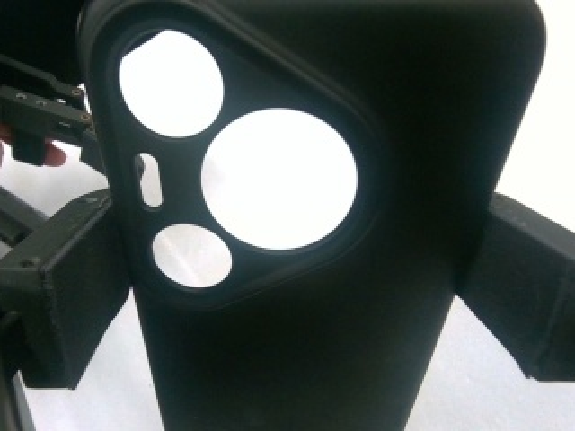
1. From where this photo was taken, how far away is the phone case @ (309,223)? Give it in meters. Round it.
Close to 0.26 m.
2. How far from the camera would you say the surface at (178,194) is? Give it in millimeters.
78 mm, roughly.
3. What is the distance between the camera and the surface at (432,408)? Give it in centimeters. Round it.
The depth is 18 cm.
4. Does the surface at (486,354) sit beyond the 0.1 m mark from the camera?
Yes.
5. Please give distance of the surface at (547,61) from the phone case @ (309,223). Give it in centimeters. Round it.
approx 21 cm
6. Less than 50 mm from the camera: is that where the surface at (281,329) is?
No.
